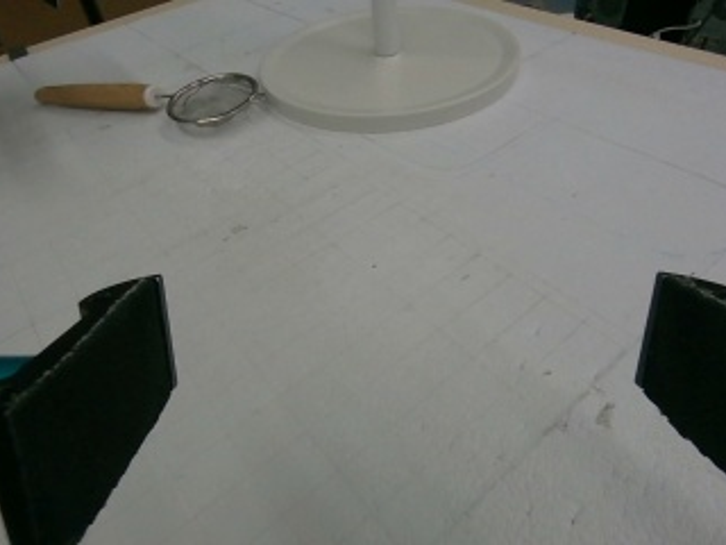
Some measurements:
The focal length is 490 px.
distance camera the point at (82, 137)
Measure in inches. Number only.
14.5
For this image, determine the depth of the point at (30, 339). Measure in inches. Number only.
9.1
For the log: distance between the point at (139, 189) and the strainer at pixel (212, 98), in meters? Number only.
0.121
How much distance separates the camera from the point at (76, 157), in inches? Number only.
13.7
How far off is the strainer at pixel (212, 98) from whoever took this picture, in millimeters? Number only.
393
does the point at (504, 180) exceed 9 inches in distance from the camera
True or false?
true
